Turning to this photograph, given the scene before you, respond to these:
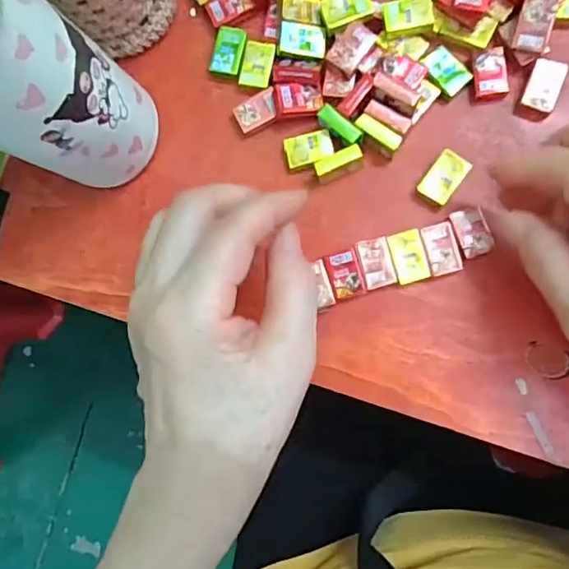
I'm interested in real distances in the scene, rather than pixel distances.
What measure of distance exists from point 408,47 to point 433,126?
0.04 metres

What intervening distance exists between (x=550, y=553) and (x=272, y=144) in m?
0.29

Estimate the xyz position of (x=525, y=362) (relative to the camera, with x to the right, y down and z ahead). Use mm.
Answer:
(123, 40, 277)

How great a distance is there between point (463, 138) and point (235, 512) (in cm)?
21.6

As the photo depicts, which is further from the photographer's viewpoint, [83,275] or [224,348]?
[83,275]

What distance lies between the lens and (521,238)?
0.774ft

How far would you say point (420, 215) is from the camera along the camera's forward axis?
0.29m

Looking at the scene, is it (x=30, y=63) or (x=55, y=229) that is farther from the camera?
(x=55, y=229)

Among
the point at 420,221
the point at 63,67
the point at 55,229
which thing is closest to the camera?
the point at 63,67

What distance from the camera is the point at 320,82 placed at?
293 millimetres

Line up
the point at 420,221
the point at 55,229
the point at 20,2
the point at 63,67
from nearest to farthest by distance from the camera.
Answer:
1. the point at 20,2
2. the point at 63,67
3. the point at 420,221
4. the point at 55,229

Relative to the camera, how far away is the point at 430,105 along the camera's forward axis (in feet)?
0.95

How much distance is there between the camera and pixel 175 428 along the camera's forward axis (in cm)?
20.5

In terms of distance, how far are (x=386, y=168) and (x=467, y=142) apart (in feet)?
0.14

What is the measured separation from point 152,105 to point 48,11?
0.09 meters

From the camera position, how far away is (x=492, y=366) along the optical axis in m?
0.28

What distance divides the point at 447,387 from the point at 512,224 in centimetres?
9.0

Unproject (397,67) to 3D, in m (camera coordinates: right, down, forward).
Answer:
(0.058, -0.112, 0.280)

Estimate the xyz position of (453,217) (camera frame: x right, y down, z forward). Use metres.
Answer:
(0.087, -0.034, 0.279)

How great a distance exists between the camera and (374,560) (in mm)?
314

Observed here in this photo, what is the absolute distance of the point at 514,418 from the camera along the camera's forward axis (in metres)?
0.28

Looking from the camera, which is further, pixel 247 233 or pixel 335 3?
pixel 335 3

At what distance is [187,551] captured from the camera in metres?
0.21
